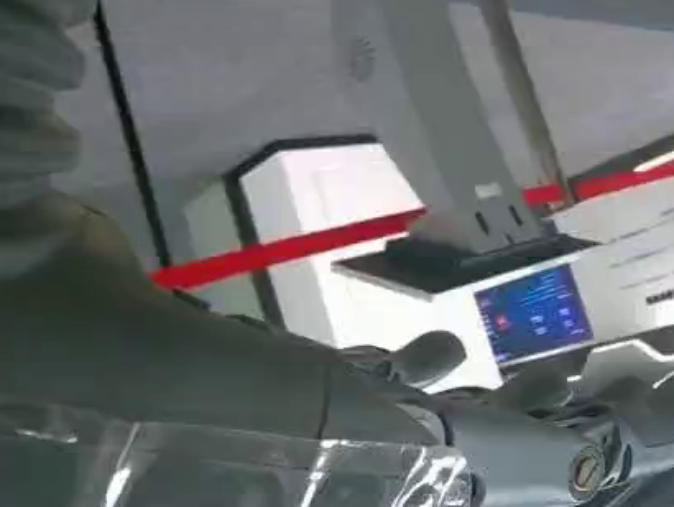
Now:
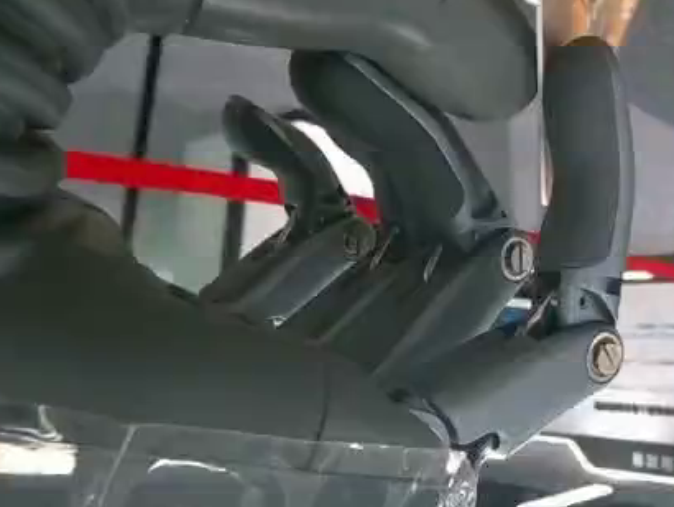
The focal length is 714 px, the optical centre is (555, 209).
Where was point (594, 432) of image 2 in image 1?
[655, 325]
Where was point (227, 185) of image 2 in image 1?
[248, 258]
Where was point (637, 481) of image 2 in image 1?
out of view
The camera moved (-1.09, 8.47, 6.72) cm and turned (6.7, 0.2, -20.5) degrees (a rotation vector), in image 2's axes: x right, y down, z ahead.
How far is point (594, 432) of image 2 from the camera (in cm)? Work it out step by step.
Match in image 1: (655, 325)
Lens distortion: small
With the camera's turn undone = (655, 325) rotated by (-6.7, -0.2, 20.5) degrees = (592, 439)
Shift in y = 439 − 432 = 7 px, too small to triangulate
Depth ≈ 770.4 cm
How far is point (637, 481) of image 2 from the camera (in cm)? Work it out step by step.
Match in image 1: out of view, so can't triangulate
Depth ≈ 736.0 cm
